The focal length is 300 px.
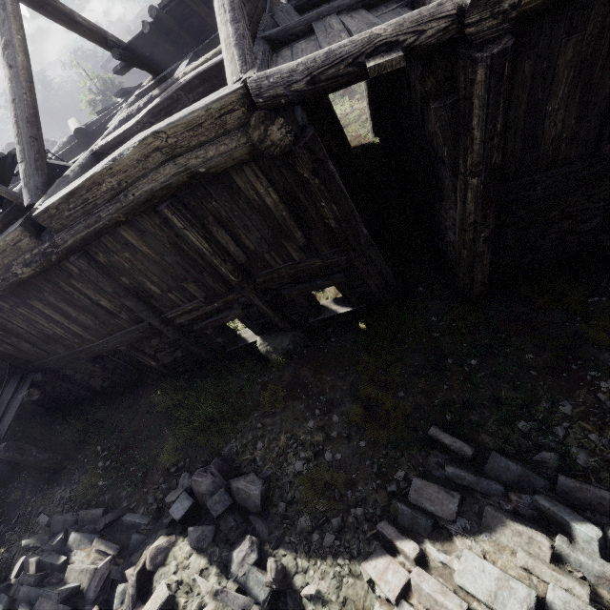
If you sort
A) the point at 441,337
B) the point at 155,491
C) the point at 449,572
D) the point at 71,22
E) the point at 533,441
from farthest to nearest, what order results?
1. the point at 71,22
2. the point at 155,491
3. the point at 441,337
4. the point at 533,441
5. the point at 449,572

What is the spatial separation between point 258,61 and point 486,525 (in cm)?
684

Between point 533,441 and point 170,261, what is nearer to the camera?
point 533,441

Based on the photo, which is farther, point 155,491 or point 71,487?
point 71,487

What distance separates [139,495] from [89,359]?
389cm

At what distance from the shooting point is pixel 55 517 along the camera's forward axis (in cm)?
703

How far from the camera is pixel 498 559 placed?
11.9 ft

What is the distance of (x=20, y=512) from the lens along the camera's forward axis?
8.27 m

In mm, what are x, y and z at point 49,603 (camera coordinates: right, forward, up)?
(-4441, 5293, -5185)

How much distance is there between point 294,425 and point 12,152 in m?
8.16

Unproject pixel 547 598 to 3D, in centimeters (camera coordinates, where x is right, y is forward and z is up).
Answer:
(256, 322, -309)

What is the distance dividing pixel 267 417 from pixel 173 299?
3293mm

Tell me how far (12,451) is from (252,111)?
9.67 meters

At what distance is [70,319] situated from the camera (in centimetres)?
721

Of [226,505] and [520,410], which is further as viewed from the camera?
[226,505]

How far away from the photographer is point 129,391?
31.5ft

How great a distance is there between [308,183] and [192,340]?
502cm

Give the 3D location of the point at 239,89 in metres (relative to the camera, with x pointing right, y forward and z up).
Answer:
(-0.81, 3.80, 2.69)

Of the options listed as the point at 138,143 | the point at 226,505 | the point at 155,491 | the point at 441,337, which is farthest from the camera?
the point at 155,491

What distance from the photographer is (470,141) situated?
415 cm

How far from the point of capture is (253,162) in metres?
4.49

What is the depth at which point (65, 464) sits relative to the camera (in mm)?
8375

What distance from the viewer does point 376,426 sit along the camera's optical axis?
17.7 ft
